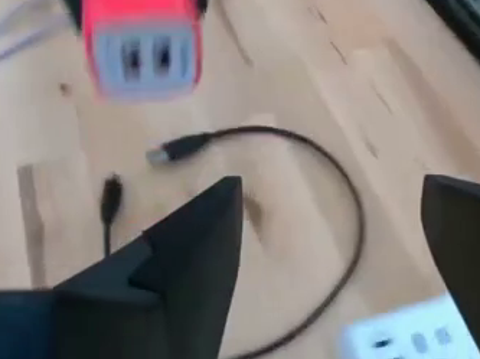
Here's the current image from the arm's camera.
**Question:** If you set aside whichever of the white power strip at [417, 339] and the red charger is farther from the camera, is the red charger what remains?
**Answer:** Yes

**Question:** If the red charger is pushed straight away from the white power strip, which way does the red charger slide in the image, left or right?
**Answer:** Left

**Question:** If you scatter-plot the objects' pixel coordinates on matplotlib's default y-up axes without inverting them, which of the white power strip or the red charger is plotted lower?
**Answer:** The red charger

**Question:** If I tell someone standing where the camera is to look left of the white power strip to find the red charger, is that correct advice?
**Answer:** Yes

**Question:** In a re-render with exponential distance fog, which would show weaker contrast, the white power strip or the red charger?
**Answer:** The white power strip

